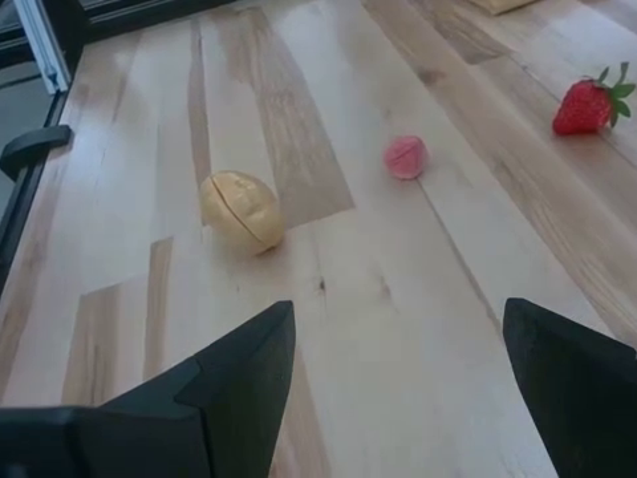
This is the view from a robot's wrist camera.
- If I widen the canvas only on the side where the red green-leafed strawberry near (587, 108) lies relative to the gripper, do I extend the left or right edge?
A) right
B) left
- A)
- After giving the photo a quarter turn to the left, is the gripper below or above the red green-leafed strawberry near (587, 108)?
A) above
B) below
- B)
